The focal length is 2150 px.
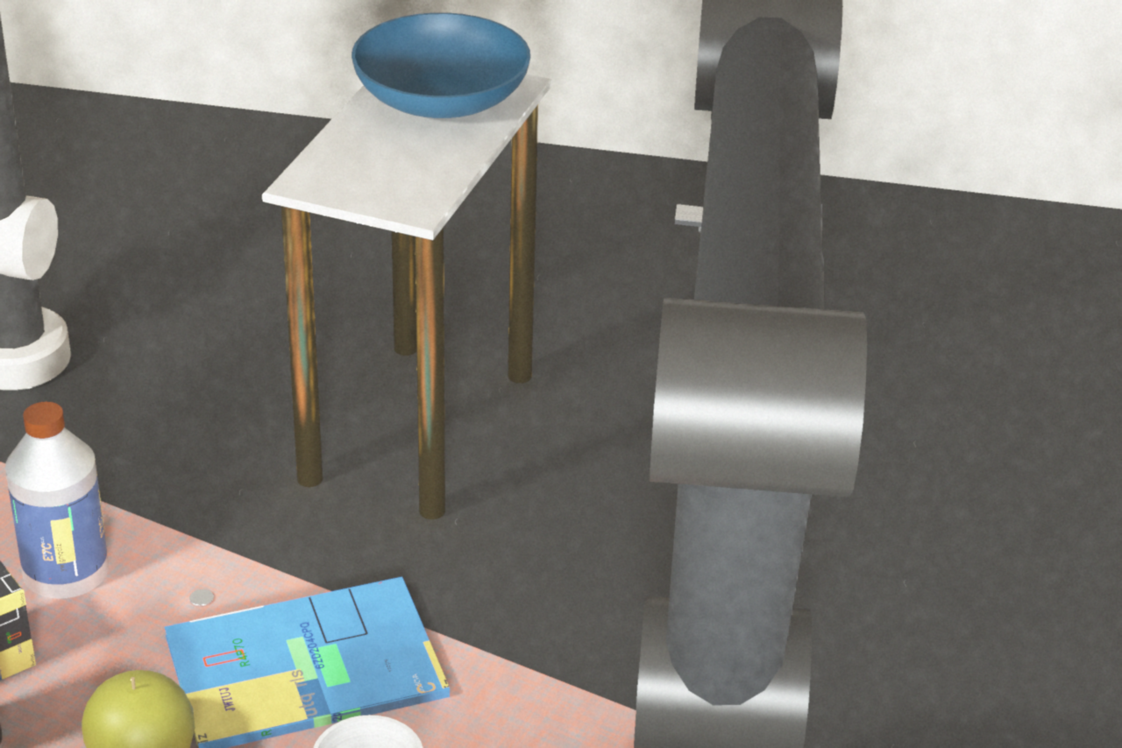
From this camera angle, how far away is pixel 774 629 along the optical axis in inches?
52.71

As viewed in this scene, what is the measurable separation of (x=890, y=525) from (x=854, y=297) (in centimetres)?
34.4

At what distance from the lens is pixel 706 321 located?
117.0 cm

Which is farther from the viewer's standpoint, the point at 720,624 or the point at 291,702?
the point at 291,702

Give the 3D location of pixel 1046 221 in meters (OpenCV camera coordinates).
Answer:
(0.503, -0.159, 2.230)

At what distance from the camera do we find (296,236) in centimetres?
169.7

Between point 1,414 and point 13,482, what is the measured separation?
10.50 inches

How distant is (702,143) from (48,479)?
2.953 feet

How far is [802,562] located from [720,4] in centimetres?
46.4

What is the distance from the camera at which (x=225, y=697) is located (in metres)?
1.630

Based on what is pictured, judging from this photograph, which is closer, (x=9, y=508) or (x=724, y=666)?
(x=724, y=666)

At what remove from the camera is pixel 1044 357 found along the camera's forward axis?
2.034 metres

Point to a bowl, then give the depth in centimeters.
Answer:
(441, 63), 182.6 centimeters

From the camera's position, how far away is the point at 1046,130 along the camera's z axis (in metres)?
2.215

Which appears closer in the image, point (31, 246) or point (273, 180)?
point (31, 246)

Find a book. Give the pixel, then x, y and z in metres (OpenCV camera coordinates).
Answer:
(304, 663), at (-0.198, 0.224, 1.662)

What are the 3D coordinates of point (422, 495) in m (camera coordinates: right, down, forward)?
(-0.116, 0.102, 1.808)

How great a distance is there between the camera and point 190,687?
163.8cm

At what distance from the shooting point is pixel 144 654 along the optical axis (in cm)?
167.9
